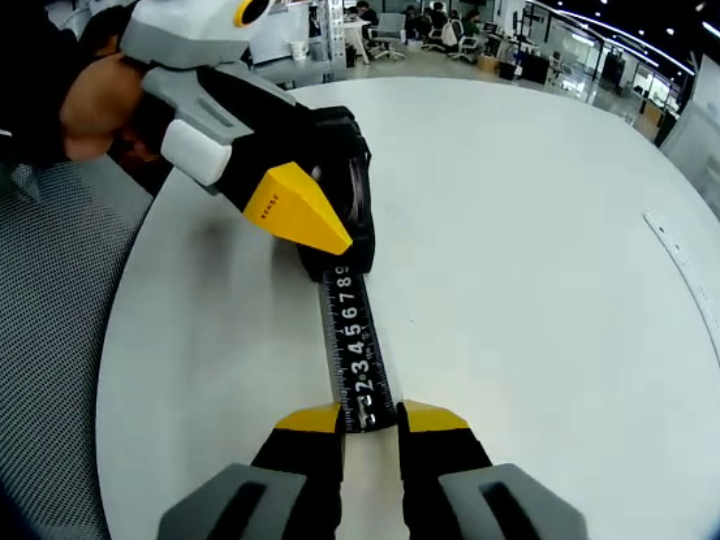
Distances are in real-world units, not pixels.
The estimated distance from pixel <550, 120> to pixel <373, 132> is 34.5cm.
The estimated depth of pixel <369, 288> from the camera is 16.5cm.
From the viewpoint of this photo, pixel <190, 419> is 11.8cm away.
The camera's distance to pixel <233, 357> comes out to 14.1cm.
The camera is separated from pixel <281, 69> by 78.4cm.
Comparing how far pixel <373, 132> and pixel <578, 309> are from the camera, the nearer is pixel <578, 309>.
